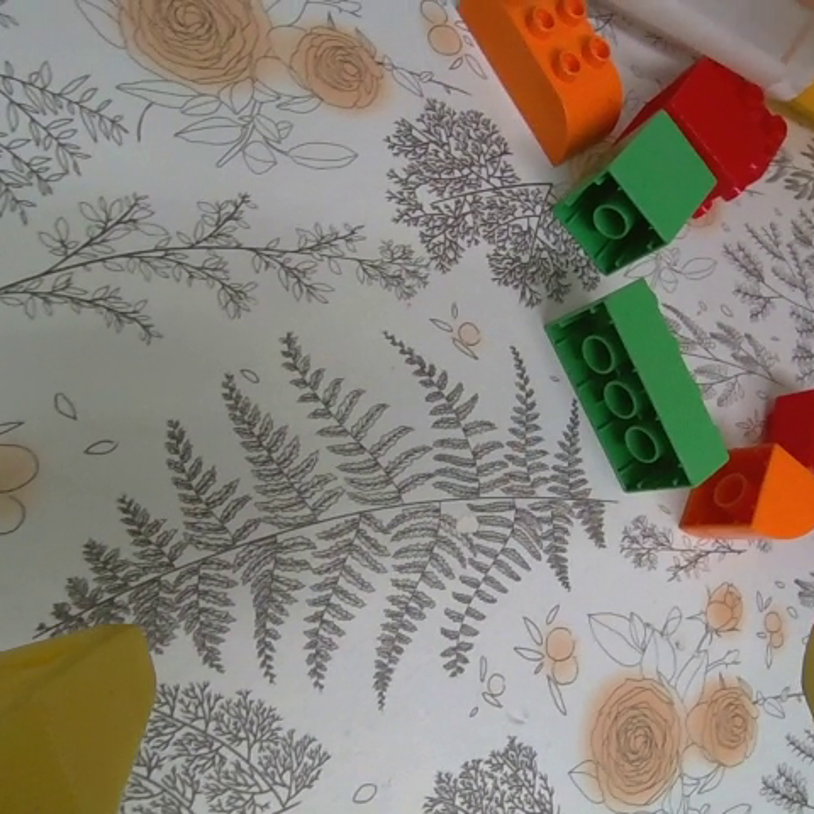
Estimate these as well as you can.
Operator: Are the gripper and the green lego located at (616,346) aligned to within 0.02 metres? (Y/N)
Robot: N
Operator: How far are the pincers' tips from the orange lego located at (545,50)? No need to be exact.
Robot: 20 centimetres
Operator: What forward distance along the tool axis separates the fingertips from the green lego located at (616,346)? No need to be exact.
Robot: 12 centimetres
